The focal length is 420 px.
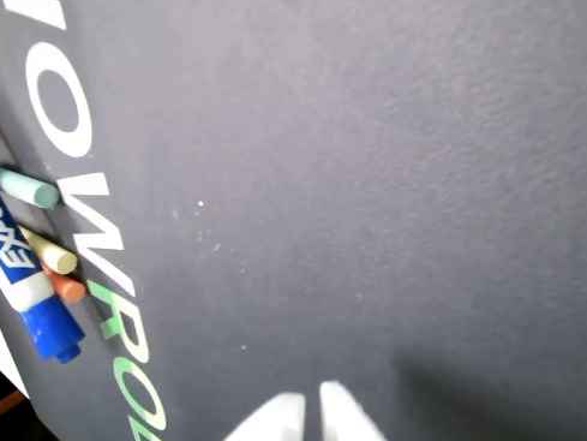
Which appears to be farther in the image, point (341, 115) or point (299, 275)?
point (299, 275)

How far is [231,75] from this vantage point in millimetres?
92

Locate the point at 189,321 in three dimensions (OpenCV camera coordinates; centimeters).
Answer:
(-3.6, 3.5, 14.5)

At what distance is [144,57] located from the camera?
10.7cm

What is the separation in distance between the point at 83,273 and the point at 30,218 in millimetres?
42

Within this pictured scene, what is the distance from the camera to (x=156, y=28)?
10.0cm

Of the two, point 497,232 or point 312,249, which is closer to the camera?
point 497,232

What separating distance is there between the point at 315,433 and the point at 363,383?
3.2 centimetres

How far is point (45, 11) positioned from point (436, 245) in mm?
133

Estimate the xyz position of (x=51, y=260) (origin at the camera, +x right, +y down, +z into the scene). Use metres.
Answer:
(-0.103, 0.017, 0.179)

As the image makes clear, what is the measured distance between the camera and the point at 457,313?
0.081 meters

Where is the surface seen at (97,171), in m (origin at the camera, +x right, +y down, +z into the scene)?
(-0.067, -0.017, 0.143)

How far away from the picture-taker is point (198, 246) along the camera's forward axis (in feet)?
0.408

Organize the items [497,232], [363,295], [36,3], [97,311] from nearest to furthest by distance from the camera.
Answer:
[497,232]
[363,295]
[36,3]
[97,311]

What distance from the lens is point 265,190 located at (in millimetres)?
99

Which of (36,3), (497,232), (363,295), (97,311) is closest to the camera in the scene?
(497,232)

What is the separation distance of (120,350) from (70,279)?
0.128ft

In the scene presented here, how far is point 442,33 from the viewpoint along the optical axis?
6.4 cm

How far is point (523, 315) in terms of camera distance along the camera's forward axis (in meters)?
0.073

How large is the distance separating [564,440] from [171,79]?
11.4cm

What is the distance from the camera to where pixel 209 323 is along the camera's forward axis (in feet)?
0.450

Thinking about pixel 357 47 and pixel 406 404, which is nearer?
pixel 357 47

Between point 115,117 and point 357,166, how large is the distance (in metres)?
0.081
